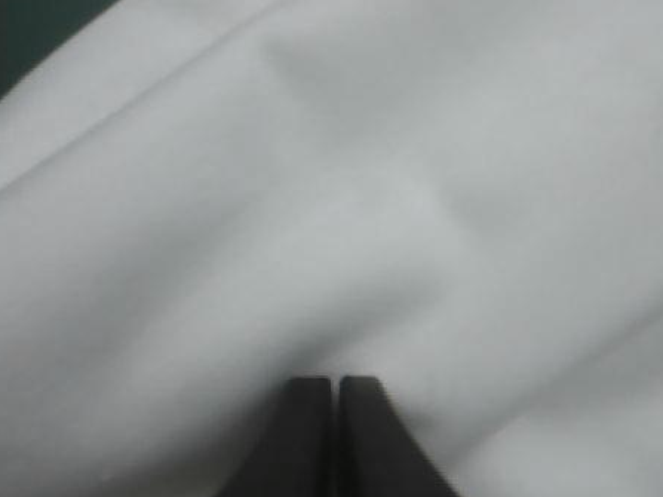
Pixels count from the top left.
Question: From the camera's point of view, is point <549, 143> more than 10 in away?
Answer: Nope.

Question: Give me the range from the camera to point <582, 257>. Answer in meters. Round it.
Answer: Approx. 0.13 m.

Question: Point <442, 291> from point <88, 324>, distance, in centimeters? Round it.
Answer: Approx. 6 cm.

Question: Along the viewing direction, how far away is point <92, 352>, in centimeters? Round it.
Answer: Approx. 11 cm.

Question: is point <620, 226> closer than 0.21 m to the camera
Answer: Yep.

